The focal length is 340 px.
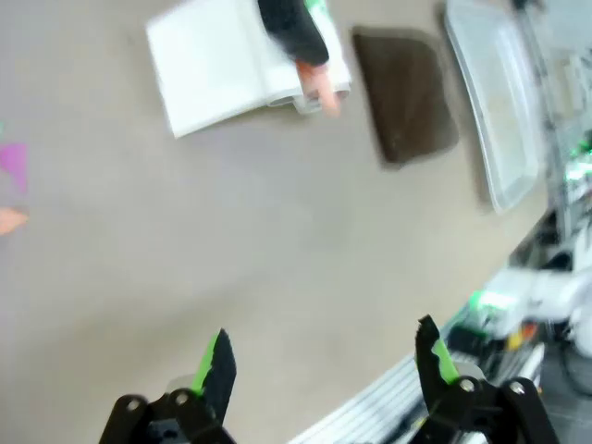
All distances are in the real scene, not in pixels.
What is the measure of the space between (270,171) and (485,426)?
26.5cm

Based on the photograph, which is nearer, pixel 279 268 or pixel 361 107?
pixel 279 268

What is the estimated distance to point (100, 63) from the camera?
21.9 cm

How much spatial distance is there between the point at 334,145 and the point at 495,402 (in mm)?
295

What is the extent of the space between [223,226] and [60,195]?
0.458ft

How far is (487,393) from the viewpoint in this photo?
0.08m

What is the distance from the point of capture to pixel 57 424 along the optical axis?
0.20 metres

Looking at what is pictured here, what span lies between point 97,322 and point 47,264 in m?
0.06

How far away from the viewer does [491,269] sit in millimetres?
538

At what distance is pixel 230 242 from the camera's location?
0.29m

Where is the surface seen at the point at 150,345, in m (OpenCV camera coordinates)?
(-0.122, 0.099, 0.250)

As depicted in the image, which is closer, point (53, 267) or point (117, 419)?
point (117, 419)

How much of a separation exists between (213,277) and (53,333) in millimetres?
147

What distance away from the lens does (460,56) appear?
0.45 m

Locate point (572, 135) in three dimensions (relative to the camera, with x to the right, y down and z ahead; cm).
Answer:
(174.6, -57.9, 154.7)

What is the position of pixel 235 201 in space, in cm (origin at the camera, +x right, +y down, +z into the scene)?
(-5.3, -2.2, 28.7)

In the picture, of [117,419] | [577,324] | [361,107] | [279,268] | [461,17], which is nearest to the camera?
[117,419]

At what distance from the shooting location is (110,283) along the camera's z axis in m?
0.23

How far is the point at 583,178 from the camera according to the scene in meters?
1.32

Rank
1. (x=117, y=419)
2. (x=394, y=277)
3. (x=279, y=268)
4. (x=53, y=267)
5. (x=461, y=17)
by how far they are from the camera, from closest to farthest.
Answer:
1. (x=117, y=419)
2. (x=53, y=267)
3. (x=279, y=268)
4. (x=394, y=277)
5. (x=461, y=17)

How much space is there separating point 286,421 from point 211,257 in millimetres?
198

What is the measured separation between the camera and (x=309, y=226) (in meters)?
0.33

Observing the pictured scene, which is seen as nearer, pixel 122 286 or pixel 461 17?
pixel 122 286
